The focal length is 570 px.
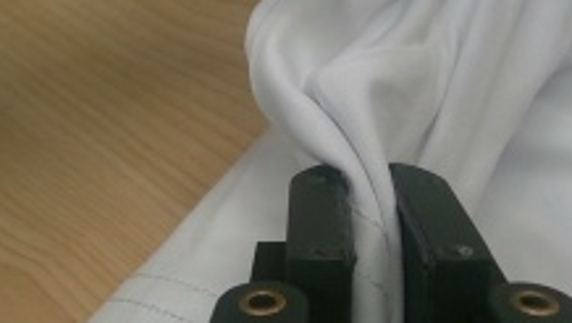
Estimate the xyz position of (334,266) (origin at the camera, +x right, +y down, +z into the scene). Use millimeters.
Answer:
(6, 14, 75)

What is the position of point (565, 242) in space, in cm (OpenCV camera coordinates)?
(7.4, 2.2, 14.7)

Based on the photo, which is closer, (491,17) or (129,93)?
(491,17)

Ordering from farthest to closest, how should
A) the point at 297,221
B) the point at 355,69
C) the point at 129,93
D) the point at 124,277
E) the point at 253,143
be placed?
the point at 129,93 > the point at 253,143 > the point at 124,277 > the point at 355,69 > the point at 297,221

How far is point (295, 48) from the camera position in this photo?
120 mm

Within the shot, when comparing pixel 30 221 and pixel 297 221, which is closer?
pixel 297 221

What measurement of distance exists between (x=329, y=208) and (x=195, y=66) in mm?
136

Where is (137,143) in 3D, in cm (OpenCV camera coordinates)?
(-4.9, -0.6, 19.4)

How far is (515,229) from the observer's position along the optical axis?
0.500ft

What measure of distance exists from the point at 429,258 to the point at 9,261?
5.69 inches

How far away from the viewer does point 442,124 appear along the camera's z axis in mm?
117

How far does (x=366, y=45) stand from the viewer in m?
0.12

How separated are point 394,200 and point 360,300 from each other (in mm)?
18

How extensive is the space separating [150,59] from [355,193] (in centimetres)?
14.3

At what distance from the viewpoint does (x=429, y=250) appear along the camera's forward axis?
0.07m

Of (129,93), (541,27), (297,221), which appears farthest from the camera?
(129,93)

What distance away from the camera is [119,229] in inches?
6.90

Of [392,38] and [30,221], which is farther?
[30,221]

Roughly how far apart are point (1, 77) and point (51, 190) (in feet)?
0.20

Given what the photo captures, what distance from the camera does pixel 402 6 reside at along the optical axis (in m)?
0.13

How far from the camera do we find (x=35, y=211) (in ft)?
0.60

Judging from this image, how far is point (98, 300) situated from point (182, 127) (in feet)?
0.20

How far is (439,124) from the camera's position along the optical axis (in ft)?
0.38
